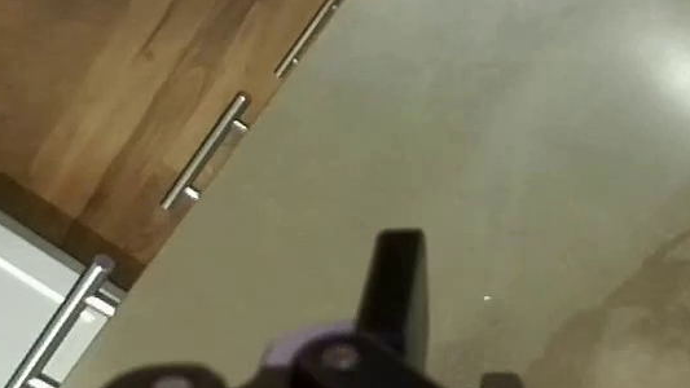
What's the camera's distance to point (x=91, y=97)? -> roughly 141 centimeters
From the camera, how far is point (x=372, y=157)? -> roughly 33 centimeters
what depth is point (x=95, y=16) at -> roughly 135 centimeters
